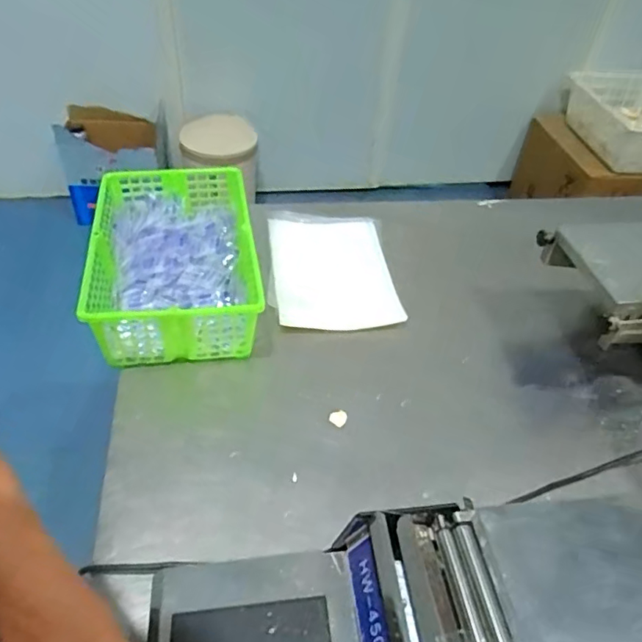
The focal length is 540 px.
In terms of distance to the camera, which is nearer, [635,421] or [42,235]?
[635,421]

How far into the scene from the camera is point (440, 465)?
2.064ft

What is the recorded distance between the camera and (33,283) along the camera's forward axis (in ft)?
6.923

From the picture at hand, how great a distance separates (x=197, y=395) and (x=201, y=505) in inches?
5.55

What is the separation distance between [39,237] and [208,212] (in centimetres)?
158.5

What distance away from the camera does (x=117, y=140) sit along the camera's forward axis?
6.379 ft

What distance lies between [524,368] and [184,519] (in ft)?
1.631

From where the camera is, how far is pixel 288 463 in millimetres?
614

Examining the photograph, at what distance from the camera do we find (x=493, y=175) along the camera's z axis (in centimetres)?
258.1

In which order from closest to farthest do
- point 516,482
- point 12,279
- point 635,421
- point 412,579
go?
point 412,579 < point 516,482 < point 635,421 < point 12,279

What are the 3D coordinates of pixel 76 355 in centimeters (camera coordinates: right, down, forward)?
(-90.3, 12.6, 200.2)

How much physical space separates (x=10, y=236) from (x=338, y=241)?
1765mm

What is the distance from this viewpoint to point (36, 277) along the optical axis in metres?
2.131

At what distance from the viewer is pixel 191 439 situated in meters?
0.627

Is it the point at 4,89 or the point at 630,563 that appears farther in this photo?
the point at 4,89

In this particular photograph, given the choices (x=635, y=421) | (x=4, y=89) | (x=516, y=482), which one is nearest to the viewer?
(x=516, y=482)

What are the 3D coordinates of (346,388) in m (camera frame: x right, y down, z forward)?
(0.033, 0.087, 0.698)

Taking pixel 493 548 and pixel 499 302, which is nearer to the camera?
pixel 493 548

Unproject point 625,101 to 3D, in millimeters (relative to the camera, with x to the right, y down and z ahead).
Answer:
(1264, -914, 2250)

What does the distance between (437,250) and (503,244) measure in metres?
0.113

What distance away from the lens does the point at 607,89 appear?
2.256m

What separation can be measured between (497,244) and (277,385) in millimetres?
473

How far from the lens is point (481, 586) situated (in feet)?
1.350
